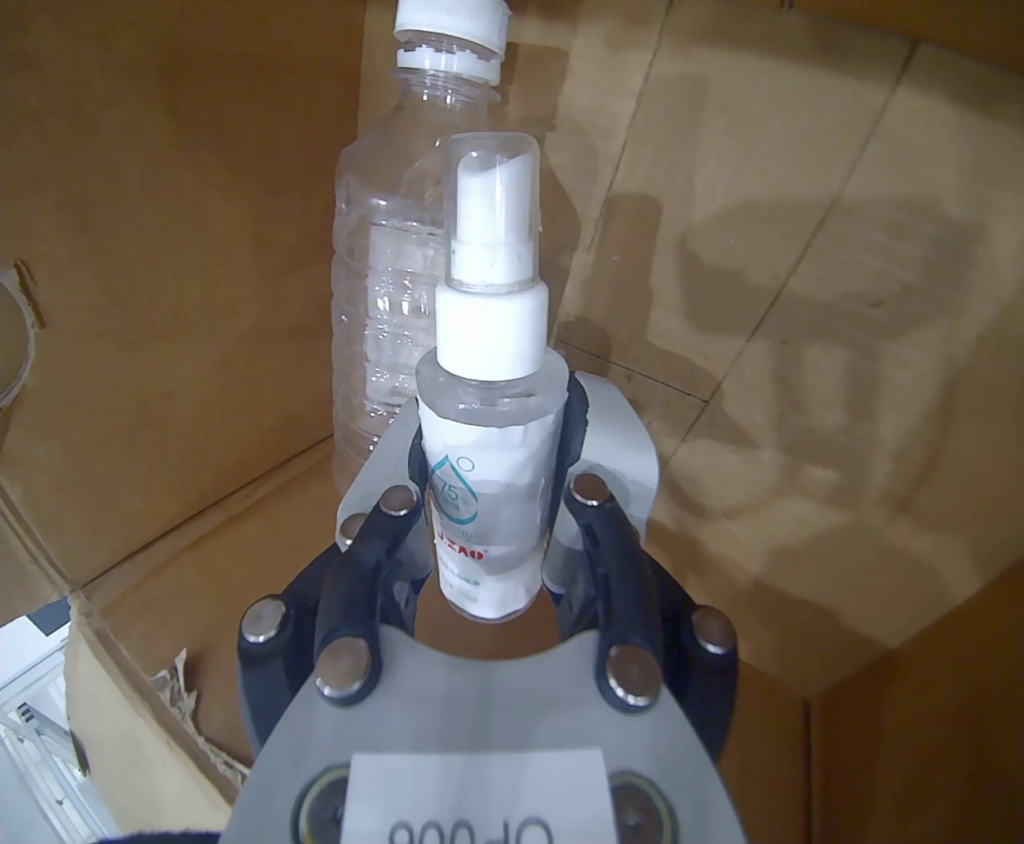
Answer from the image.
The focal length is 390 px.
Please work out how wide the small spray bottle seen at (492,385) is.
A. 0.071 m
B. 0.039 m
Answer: B
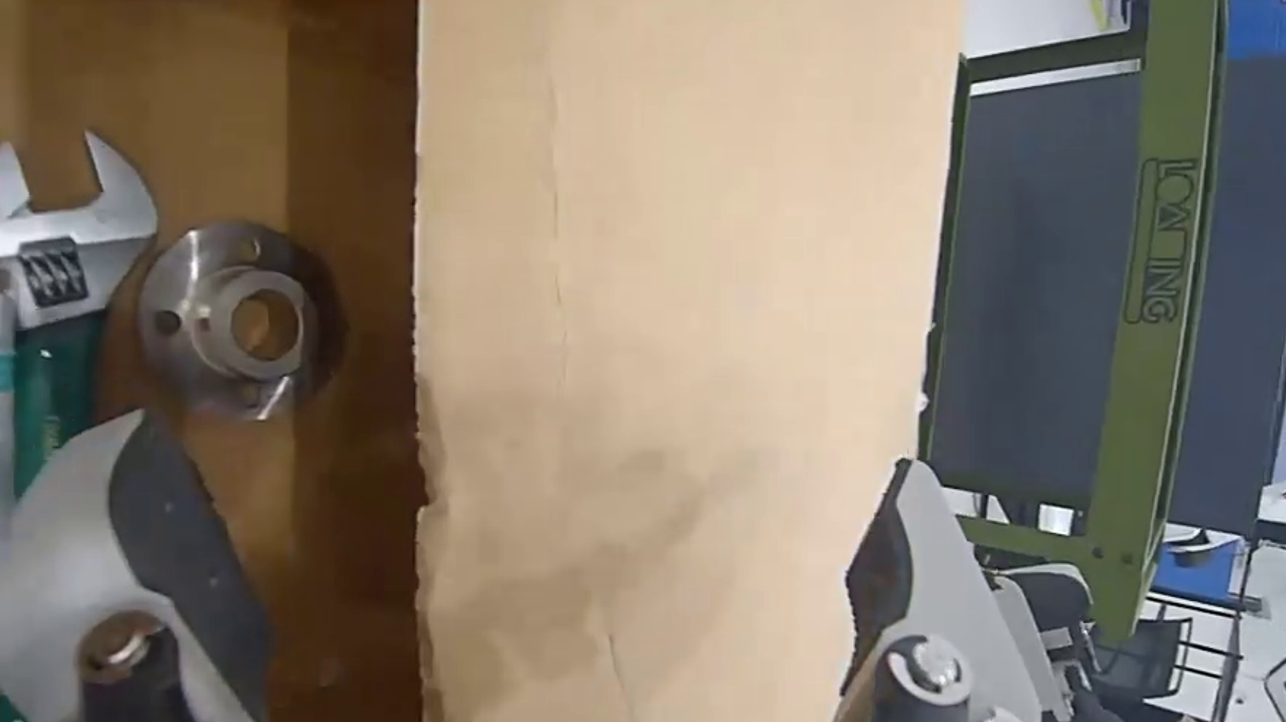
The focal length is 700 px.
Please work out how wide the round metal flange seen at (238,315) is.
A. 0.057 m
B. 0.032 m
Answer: A
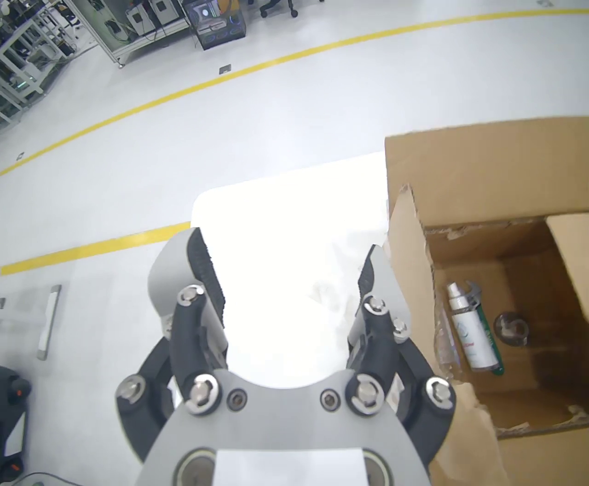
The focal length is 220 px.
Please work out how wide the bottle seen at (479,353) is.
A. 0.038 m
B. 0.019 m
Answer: A
